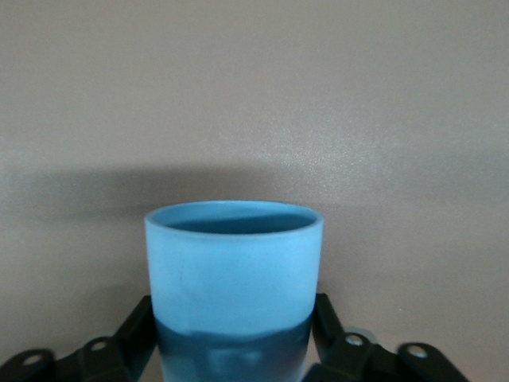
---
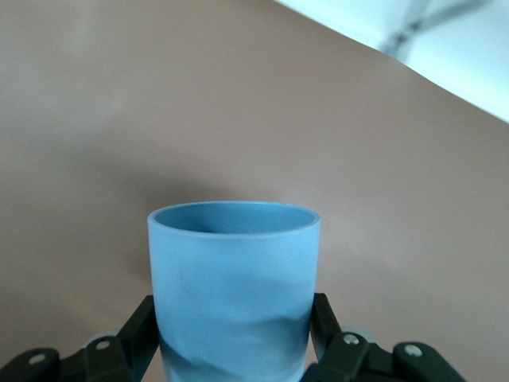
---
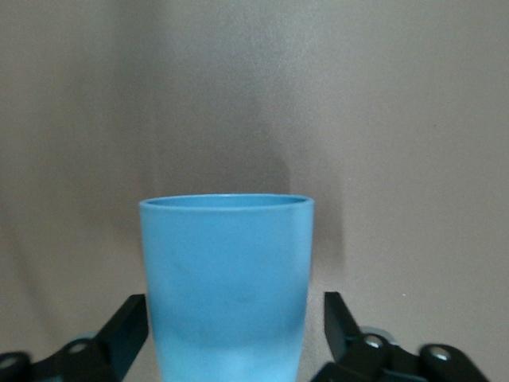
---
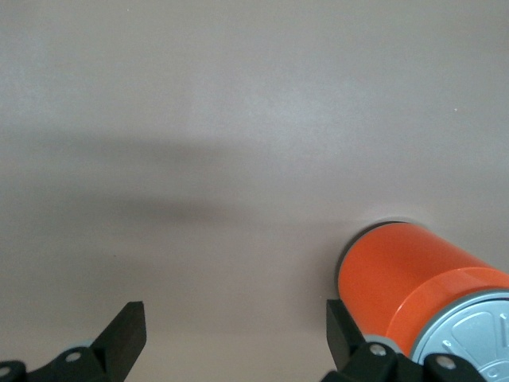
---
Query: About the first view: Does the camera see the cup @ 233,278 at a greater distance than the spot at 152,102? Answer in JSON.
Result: {"result": false}
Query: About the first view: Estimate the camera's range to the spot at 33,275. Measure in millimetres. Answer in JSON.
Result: {"result_mm": 174}
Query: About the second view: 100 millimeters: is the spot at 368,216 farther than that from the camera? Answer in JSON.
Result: {"result": true}
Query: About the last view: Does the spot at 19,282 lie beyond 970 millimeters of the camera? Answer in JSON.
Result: {"result": false}
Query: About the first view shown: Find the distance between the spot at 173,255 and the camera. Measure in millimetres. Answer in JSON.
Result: {"result_mm": 109}
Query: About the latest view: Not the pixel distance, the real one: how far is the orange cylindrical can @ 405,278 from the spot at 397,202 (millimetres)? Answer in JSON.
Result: {"result_mm": 165}
